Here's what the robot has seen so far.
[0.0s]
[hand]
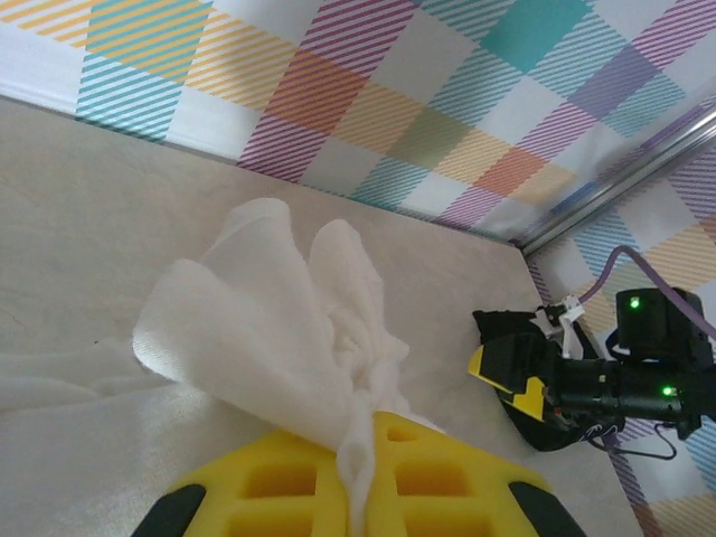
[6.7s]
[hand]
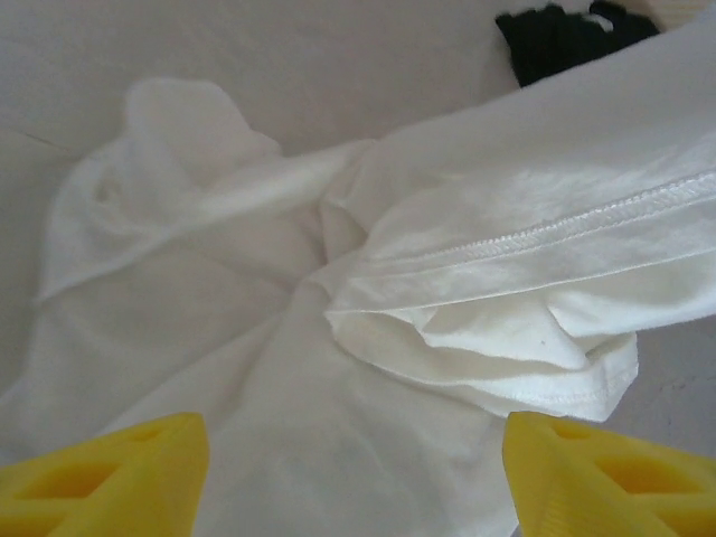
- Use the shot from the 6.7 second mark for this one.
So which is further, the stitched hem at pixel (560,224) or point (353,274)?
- point (353,274)
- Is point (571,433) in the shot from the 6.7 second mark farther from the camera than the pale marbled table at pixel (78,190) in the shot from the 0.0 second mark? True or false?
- false
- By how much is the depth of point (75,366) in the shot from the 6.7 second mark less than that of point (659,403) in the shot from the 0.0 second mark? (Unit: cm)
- 20.6 cm
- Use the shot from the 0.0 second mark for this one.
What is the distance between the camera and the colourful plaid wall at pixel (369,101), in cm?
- 50.8 cm
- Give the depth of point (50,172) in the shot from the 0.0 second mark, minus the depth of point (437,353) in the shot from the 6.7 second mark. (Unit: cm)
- 19.8 cm
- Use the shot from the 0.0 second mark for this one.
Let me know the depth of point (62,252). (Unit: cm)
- 36.8 cm
